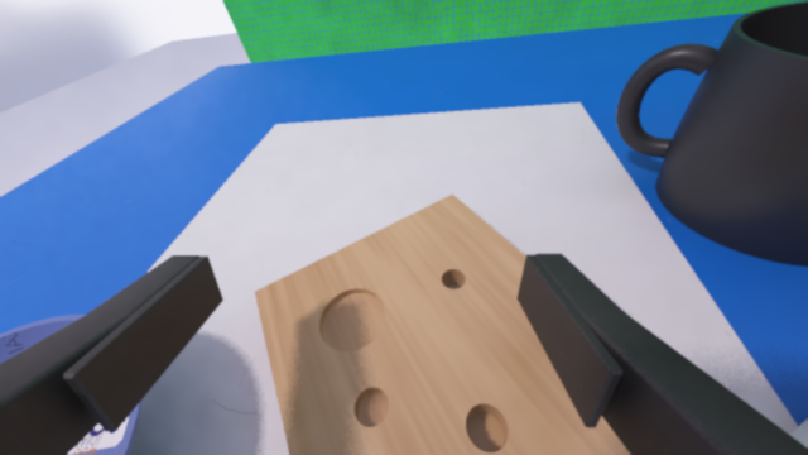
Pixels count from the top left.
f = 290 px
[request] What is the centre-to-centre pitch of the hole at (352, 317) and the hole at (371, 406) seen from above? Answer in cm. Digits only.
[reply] 3.2
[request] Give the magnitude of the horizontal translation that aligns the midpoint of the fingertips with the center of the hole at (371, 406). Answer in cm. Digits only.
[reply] 2.7
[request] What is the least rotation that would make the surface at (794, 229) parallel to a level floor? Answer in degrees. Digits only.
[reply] 84
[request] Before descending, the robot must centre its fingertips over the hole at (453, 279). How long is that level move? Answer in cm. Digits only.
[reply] 3.3
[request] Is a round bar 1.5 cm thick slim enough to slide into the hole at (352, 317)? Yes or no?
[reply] yes
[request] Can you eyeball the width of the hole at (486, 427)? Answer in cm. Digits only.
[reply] 1.2
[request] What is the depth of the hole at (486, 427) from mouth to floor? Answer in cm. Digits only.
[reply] 1.0
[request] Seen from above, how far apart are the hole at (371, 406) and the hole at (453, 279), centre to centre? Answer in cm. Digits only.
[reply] 5.5
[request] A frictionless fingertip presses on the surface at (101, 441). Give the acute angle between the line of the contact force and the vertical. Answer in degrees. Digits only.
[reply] 0
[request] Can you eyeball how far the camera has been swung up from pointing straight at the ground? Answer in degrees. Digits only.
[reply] 45
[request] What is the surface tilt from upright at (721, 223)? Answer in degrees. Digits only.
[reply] 8
